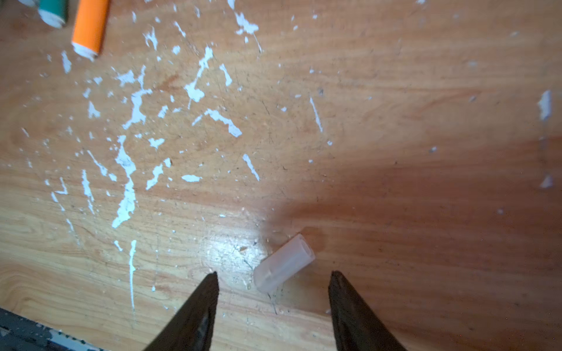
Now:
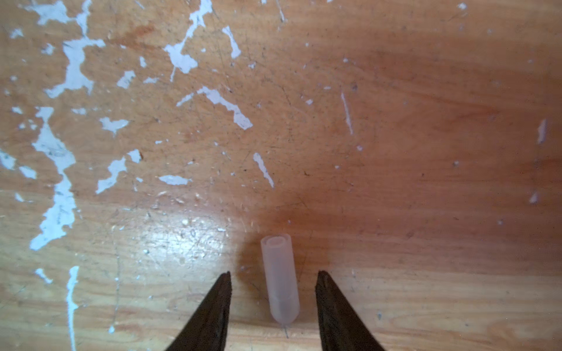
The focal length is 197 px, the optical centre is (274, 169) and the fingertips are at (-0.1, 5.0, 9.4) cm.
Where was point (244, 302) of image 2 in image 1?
[240, 277]
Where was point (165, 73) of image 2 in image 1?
[185, 103]
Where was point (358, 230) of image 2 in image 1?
[334, 218]
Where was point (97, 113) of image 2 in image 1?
[147, 136]
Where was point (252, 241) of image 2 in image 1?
[244, 225]
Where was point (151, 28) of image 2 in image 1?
[176, 75]
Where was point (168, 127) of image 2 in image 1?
[186, 140]
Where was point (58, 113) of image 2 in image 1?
[128, 138]
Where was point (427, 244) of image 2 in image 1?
[408, 233]
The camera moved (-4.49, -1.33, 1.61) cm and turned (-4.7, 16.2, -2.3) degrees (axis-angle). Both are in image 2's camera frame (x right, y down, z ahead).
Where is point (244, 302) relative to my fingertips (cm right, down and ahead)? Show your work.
In image 1: (240, 277)
Lens distortion: small
With the camera's turn undone = (240, 277) rotated by (4.7, -16.2, 2.3) degrees = (176, 263)
Disparity in x = 176 - 244 = -68 px
Pixels from centre = 176 - 274 = -98 px
Depth = (focal length · move right - pixels from centre · move ahead) / disparity = (197 · (-4.49) - (-98) · 1.61) / (-68) = (-884.53 - (-157.78)) / (-68) = -726.75 / (-68) = 10.7 cm
Right of the camera ≈ -1.6 cm
Down from the camera ≈ 6.7 cm
Offset = (right, down, depth) - fingertips = (-1.6, 6.7, 10.7) - (-0.1, 5.0, 9.4) = (-1.5, 1.7, 1.3) cm
Between the fingers? no
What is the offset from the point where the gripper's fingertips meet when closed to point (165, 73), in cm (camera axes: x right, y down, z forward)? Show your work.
In image 1: (185, 103)
Lens distortion: small
With the camera's turn undone = (185, 103) rotated by (4.7, -16.2, 2.3) degrees = (104, 63)
Disparity in x = 104 - 165 = -61 px
Pixels from centre = 104 - 274 = -170 px
Depth = (focal length · move right - pixels from centre · move ahead) / disparity = (197 · (-4.49) - (-170) · 1.61) / (-61) = (-884.53 - (-273.7)) / (-61) = -610.83 / (-61) = 10.0 cm
Right of the camera ≈ -5.5 cm
Down from the camera ≈ -4.6 cm
Offset = (right, down, depth) - fingertips = (-5.5, -4.6, 10.0) - (-0.1, 5.0, 9.4) = (-5.4, -9.6, 0.6) cm
Between the fingers? no
